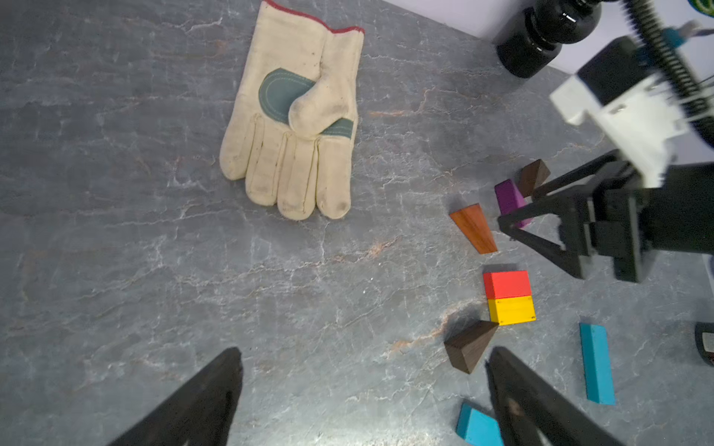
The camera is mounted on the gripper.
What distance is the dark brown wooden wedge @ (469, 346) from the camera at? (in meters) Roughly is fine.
I'd say 0.26 meters.
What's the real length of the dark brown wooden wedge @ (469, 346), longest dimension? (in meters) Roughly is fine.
About 0.06 meters.
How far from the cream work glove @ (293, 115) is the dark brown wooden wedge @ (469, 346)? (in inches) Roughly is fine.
They're about 11 inches apart.
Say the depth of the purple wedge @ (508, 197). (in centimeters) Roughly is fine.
Maybe 34 centimeters.
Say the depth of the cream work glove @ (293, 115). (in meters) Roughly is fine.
The camera is 0.26 meters from the cream work glove @ (293, 115).
